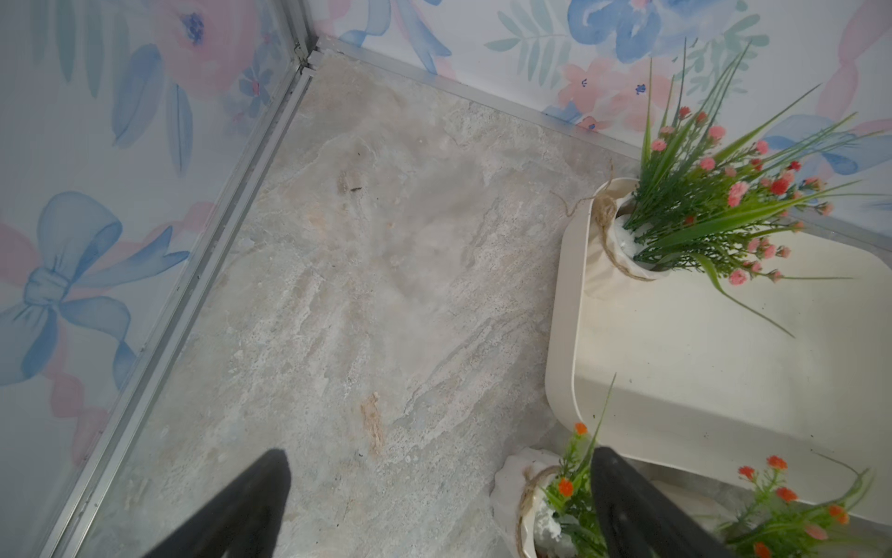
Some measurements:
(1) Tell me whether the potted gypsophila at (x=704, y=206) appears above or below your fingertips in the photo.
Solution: Above
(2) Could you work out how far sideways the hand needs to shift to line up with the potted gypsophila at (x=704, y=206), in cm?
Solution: 21.4 cm right
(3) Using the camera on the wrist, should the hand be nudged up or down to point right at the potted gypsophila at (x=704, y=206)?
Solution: Up
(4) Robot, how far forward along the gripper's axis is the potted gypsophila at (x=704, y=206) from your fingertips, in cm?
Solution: About 18.9 cm
